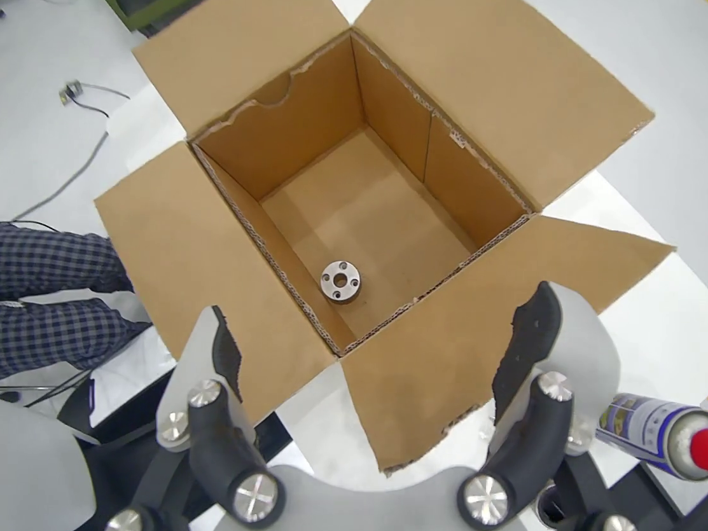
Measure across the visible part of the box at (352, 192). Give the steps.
True size: about 46.5 cm
Edge pixels: (165, 343), (556, 29)
Size in the image = sqrt((556 - 165)^2 + (343 - 29)^2) = 501 px
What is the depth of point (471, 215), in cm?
39.2
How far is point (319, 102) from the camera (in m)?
0.399
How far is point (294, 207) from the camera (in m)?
0.477
